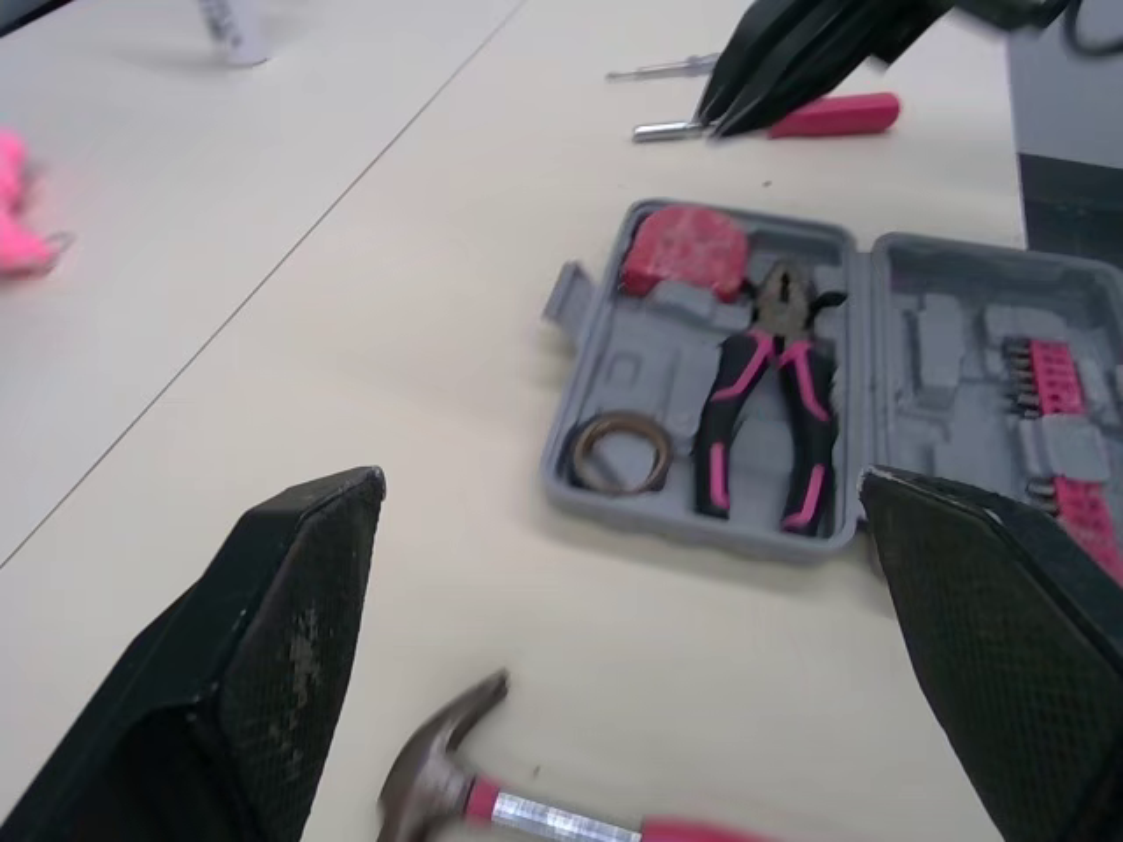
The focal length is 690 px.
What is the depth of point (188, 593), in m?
0.063
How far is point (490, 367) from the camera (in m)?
0.323
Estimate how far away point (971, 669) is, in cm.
7.5
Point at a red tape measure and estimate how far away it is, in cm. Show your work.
Location: (681, 246)
Edges: (630, 247), (747, 256)
Span in the image = √((747 - 630)² + (256 - 247)²) = 117 px
Physical span ≈ 5.8 cm
Depth = focal length · physical span / span in the image = 690 · 5.8 / 117 = 34.2 cm
